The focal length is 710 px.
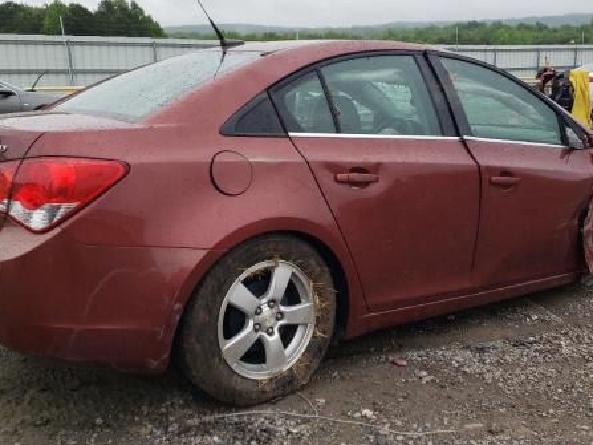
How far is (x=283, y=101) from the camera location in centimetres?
293

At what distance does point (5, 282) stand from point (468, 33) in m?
30.1

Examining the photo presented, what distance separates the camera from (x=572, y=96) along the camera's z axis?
15.4m

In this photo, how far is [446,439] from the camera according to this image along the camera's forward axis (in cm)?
272

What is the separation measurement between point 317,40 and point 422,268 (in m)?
1.19

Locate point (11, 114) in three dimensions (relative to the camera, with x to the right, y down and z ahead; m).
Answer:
(-1.27, -0.48, 3.14)

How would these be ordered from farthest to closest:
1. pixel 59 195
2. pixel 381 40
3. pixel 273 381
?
1. pixel 381 40
2. pixel 273 381
3. pixel 59 195

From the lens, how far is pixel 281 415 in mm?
2870

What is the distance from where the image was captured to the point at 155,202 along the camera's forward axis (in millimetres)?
2515

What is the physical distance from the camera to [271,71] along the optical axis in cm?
296

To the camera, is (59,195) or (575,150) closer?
(59,195)

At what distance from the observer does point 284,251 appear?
2.80 m

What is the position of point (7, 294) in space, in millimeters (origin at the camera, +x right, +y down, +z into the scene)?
(-996, 246, 2456)

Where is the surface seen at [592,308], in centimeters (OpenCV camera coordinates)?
(169, 49, 407)

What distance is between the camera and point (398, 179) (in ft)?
10.2

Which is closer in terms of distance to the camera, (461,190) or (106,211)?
(106,211)

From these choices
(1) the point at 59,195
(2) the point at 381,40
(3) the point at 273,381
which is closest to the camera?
(1) the point at 59,195

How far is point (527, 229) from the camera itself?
3.66 metres

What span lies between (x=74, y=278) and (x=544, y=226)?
8.05ft

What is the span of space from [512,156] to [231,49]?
1516 mm

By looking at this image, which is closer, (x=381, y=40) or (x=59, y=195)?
(x=59, y=195)

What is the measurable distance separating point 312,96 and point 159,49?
2210 cm

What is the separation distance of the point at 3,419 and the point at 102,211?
3.39 ft
